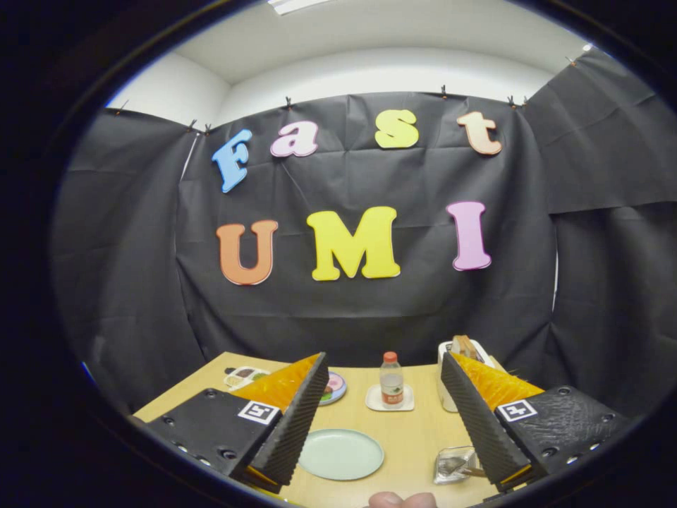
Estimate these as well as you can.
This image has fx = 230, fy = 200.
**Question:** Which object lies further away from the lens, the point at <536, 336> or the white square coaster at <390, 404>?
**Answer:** The point at <536, 336>

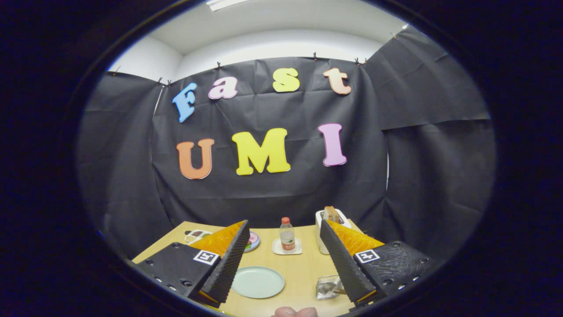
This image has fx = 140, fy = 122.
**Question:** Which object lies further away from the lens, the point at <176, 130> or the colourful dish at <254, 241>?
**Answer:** The point at <176, 130>

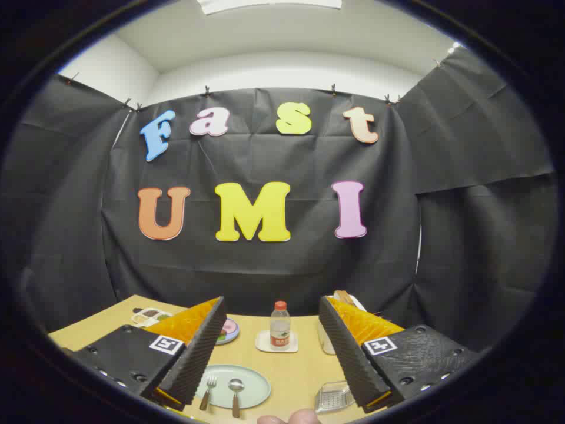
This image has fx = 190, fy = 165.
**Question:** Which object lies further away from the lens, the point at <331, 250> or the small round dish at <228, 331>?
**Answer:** The point at <331, 250>

